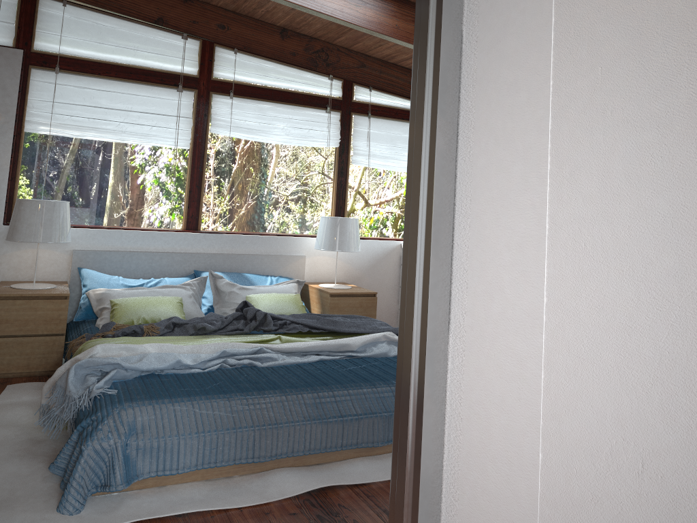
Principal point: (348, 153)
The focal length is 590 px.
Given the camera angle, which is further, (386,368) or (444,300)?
(386,368)

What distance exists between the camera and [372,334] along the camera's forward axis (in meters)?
3.71

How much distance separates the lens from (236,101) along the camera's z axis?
5.19 metres

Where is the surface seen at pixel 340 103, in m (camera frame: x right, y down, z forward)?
(-0.07, -0.48, 5.67)

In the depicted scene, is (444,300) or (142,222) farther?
(142,222)

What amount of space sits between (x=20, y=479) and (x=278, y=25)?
402 cm

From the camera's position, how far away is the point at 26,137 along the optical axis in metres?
4.47

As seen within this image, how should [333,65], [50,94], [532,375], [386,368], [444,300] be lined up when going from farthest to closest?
[333,65] → [50,94] → [386,368] → [444,300] → [532,375]

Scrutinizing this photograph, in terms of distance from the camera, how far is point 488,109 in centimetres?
104

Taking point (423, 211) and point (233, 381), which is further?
point (233, 381)

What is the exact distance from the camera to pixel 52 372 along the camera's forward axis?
3.79 meters

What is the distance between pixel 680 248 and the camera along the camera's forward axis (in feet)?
2.31

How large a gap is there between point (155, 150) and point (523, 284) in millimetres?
4377

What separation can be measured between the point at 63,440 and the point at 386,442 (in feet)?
4.89

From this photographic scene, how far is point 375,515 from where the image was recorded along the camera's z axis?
2283mm

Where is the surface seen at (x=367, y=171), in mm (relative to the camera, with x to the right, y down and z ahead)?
(188, 177, 5764)

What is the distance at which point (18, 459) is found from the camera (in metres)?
2.49

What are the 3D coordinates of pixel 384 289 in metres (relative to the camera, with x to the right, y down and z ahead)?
(0.34, 1.28, 5.61)

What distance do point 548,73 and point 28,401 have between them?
3.45 m

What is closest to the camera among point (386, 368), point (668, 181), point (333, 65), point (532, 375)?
point (668, 181)

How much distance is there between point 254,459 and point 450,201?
1.95 metres

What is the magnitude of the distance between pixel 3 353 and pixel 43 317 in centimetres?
30

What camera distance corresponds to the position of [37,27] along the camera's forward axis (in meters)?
4.51
